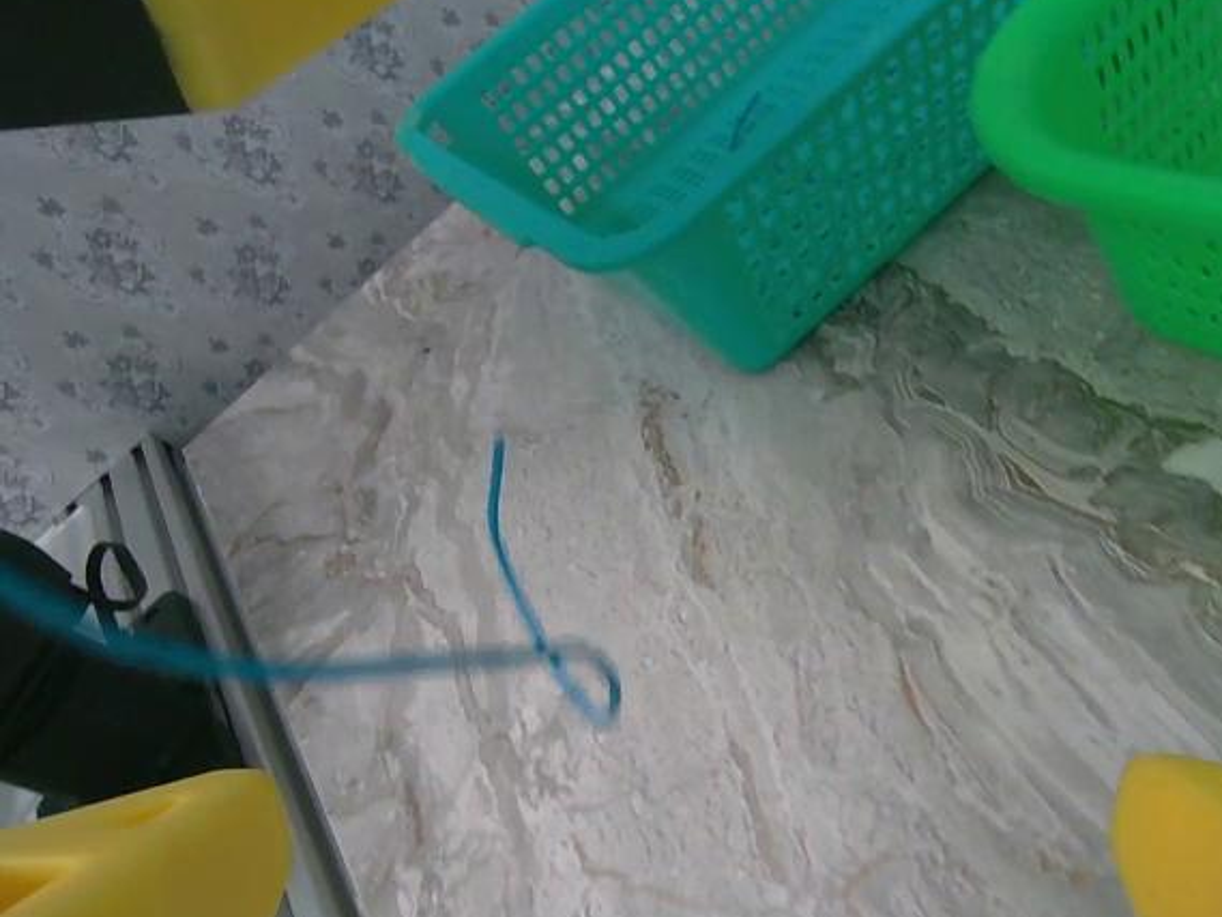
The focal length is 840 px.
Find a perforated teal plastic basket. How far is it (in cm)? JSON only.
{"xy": [561, 136], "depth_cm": 46.6}
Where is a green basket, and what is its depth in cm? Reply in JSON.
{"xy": [1139, 93], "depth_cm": 27.2}
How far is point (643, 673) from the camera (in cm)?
29.6
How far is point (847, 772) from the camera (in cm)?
24.4
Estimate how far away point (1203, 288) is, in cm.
22.8
